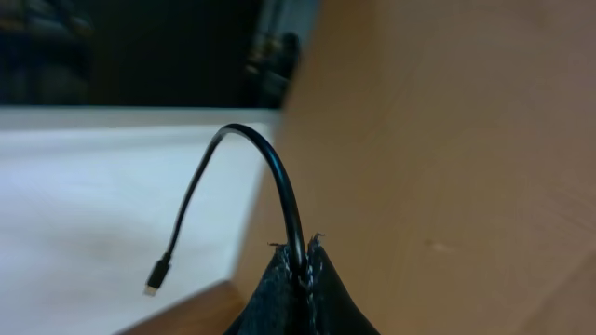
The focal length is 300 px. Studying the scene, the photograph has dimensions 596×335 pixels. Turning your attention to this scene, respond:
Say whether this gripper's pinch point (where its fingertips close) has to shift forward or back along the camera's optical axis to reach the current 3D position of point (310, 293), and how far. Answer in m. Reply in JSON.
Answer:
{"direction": "back", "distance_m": 0.028}

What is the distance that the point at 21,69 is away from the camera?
0.307 m

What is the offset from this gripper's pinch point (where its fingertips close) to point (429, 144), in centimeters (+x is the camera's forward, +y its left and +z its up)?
(25.3, -15.6, 6.0)

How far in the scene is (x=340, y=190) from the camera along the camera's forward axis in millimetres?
438

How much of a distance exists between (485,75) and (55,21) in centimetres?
44.4

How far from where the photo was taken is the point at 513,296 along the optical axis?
13.03 inches

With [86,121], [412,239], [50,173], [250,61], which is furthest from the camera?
[250,61]

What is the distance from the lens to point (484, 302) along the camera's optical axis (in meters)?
0.349

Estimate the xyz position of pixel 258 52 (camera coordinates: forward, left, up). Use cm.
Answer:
(51.6, 6.3, 19.5)

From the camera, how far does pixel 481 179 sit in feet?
1.062

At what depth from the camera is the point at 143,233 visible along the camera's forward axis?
420 millimetres

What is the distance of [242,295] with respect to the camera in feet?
2.083

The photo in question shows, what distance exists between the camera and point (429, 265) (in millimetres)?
379

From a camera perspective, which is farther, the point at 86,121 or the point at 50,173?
the point at 86,121

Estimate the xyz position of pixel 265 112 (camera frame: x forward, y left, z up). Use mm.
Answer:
(535, 52, 96)

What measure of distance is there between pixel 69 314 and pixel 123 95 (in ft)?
0.960

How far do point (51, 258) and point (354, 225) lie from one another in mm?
374

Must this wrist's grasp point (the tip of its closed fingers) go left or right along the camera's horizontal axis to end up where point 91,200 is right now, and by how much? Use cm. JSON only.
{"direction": "left", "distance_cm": 23.3}

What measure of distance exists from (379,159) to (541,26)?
0.203 meters

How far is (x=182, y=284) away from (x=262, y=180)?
0.233m

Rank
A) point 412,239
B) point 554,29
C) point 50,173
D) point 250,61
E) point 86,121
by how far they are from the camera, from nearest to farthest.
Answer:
point 554,29
point 50,173
point 86,121
point 412,239
point 250,61

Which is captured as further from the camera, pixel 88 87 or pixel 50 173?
pixel 88 87

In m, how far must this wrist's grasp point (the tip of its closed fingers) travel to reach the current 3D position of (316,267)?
0.024

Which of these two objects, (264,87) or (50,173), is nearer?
(50,173)

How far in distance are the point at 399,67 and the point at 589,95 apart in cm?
17.0

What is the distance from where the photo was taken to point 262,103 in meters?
0.559

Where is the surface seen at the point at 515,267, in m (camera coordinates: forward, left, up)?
(0.325, -0.239, -0.110)
